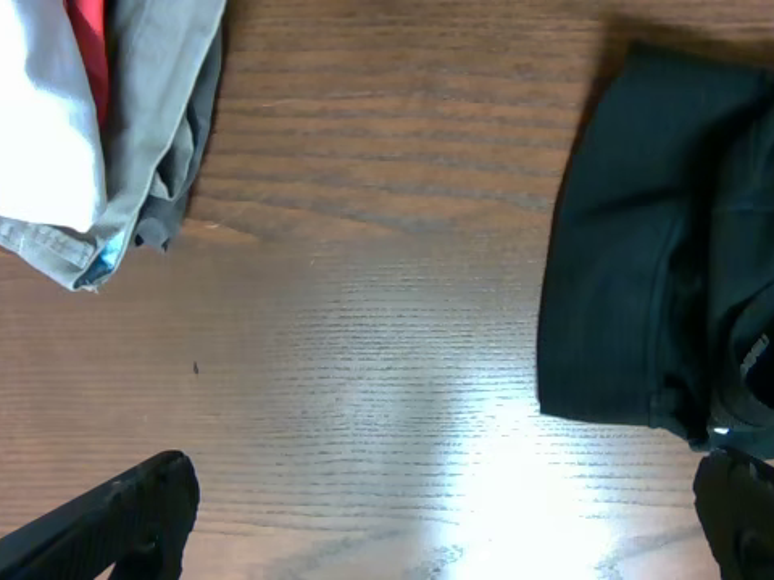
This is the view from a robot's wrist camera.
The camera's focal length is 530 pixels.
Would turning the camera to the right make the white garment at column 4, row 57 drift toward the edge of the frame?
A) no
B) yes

B

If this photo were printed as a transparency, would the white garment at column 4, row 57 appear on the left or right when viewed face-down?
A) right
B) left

A

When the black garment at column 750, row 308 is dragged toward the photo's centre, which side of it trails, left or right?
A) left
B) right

B

